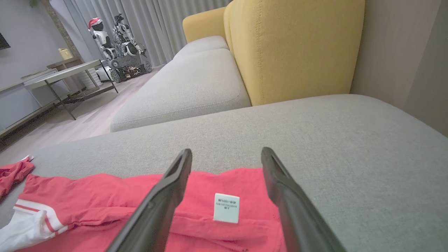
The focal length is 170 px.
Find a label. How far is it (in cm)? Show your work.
Pixel: (225, 208)
Edges: (214, 207), (239, 209)
Apparent size = √((239 - 214)² + (209 - 207)²) = 25 px
True size ≈ 2.6 cm
Distance = focal length · true size / apparent size = 170 · 2.6 / 25 = 17.7 cm
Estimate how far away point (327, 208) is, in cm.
19.8
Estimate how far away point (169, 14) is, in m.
3.097
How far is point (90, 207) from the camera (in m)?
0.240
